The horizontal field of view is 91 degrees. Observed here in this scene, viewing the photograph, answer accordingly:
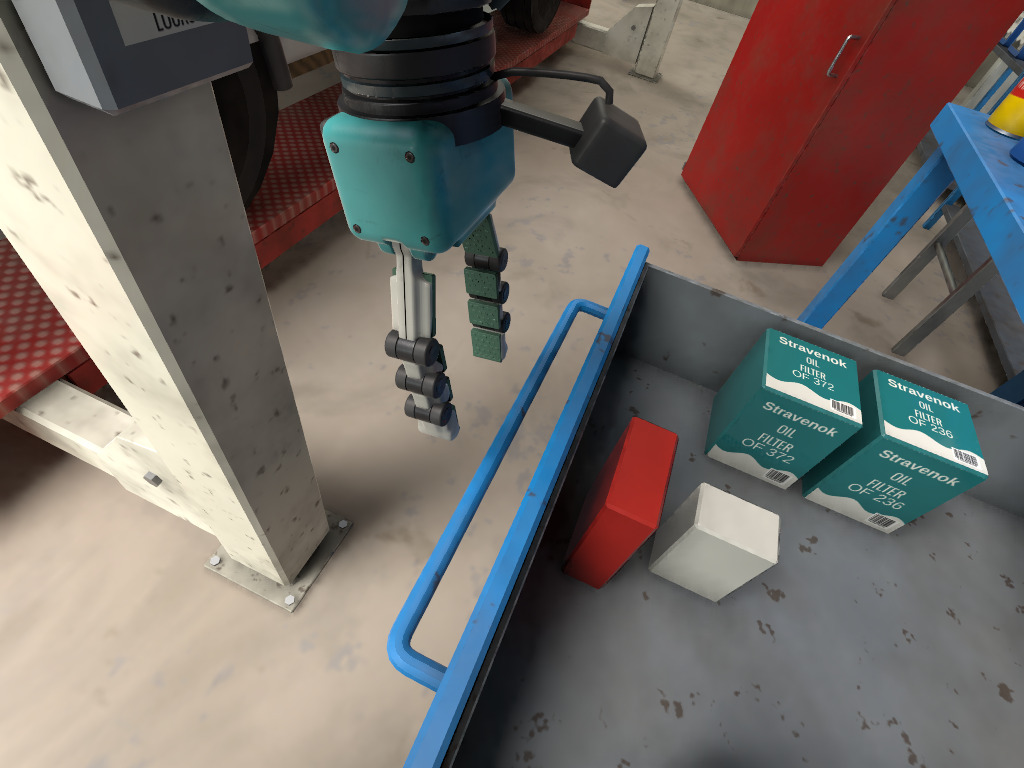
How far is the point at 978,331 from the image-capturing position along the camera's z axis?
2.18 m

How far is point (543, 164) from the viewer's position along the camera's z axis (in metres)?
2.48

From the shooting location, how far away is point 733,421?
45.7 cm

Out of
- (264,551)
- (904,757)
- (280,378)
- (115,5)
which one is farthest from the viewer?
(264,551)

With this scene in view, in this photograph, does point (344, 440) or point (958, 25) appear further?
point (958, 25)

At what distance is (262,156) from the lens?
1.41 m

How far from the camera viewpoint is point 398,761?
0.91 m

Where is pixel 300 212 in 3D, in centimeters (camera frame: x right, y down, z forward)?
(-67.2, -54.5, 158.5)

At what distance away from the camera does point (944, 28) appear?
1.57 metres

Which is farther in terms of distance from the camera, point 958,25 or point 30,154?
point 958,25

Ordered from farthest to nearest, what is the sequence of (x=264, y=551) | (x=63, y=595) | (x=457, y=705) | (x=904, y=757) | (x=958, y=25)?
(x=958, y=25) → (x=63, y=595) → (x=264, y=551) → (x=904, y=757) → (x=457, y=705)

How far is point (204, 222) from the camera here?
19.00 inches

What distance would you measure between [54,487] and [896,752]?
1503 millimetres

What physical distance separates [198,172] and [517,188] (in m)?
1.99

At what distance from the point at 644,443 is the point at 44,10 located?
0.44m

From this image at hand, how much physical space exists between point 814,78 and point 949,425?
1.88 meters

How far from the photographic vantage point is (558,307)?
1.80 meters

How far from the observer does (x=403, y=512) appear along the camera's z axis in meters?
1.22

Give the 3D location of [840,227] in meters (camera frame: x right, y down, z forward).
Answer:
(1.406, -0.670, 2.136)

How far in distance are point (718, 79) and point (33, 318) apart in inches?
173.55

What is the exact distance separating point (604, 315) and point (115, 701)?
111.3cm

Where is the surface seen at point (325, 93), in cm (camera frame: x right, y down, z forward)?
(-77.2, -120.2, 206.5)

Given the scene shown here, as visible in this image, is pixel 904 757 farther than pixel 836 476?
No
